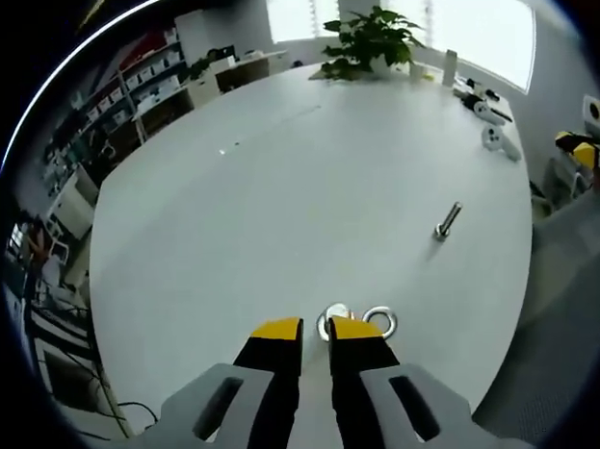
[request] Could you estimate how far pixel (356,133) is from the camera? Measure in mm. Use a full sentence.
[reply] The camera is separated from pixel (356,133) by 374 mm.
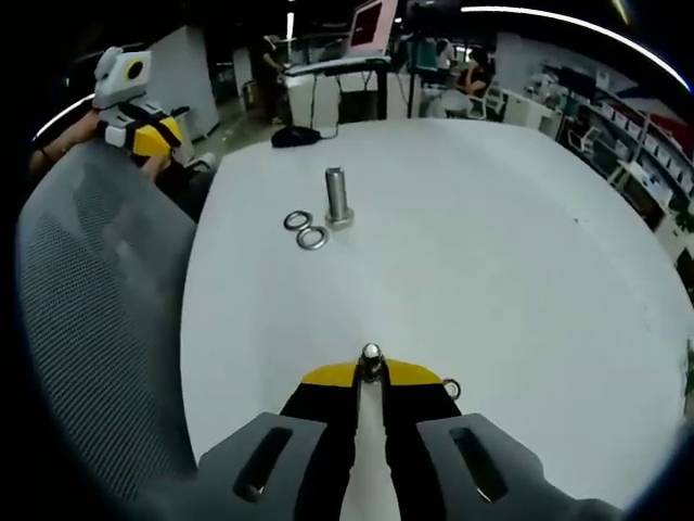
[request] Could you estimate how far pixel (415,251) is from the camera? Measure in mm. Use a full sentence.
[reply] The camera is separated from pixel (415,251) by 232 mm.
